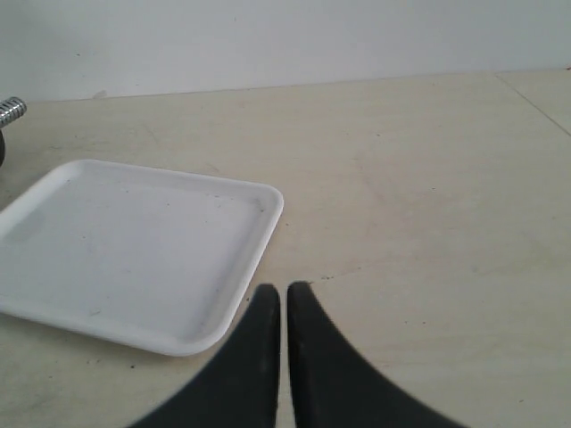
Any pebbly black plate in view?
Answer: no
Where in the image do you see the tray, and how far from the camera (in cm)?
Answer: (134, 251), 38.7 cm
